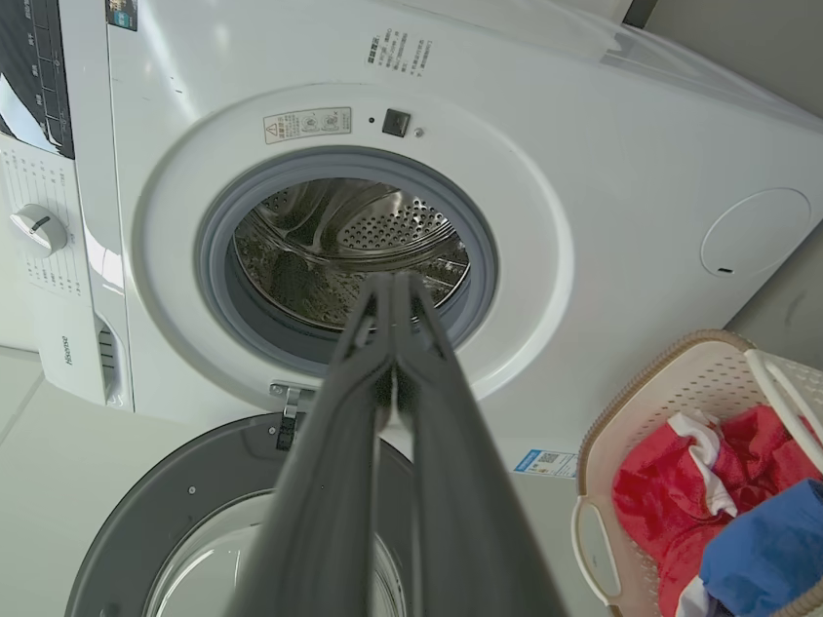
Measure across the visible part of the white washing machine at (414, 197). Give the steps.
Physical size ≈ 83.5 cm
Opposite edges: (4, 173), (818, 221)
Size in pixels = √((818 − 4)² + (221 − 173)²) = 815 px
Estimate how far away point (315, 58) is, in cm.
38.3
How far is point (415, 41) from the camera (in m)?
0.375
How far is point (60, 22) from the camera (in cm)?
37.2
